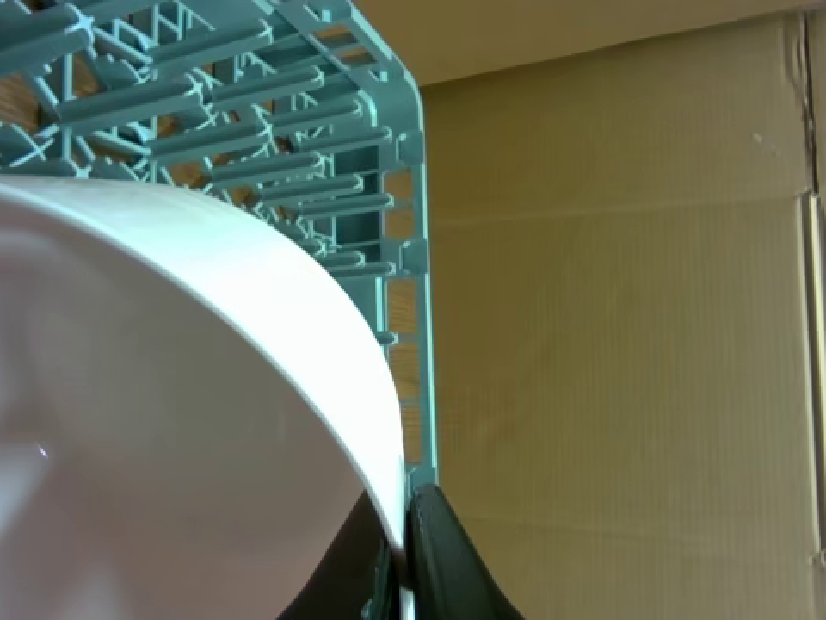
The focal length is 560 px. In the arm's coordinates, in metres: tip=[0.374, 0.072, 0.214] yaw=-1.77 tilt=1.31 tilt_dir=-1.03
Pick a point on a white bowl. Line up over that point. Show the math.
White bowl: pixel (128, 431)
Where the gripper would land: (16, 495)
Gap right in the image ≈ 0.014 m
Gap up in the image ≈ 0.015 m
Image right, in the arm's axes = (cos(yaw), sin(yaw)) = (cos(-1.77), sin(-1.77)) = (-0.198, -0.980)
Image up, in the arm's axes = (-sin(yaw), cos(yaw)) = (0.980, -0.198)
Move = gap right × image right + gap up × image up = 0.014 × (-0.198, -0.980) + 0.015 × (0.980, -0.198) = (0.012, -0.017) m
Target = tip + move = (0.374, 0.072) + (0.012, -0.017) = (0.386, 0.055) m
Distance to move = √(0.012² + (-0.017)²) = 0.021 m
Already lined up (within 0.02 m)? 0.021 ≥ 0.02, so no
